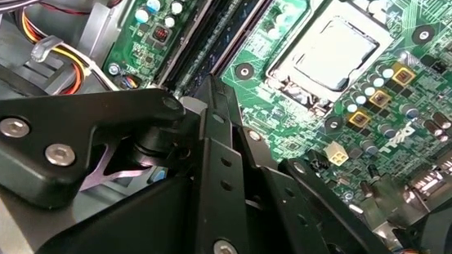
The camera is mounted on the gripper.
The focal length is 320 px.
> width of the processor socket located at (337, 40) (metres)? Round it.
Approx. 0.07 metres.
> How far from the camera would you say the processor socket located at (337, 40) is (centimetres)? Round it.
Approx. 19 centimetres.
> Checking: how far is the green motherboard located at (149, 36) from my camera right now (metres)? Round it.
Approx. 0.20 metres.
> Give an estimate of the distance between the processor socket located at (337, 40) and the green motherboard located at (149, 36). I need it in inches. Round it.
Approx. 4 inches.
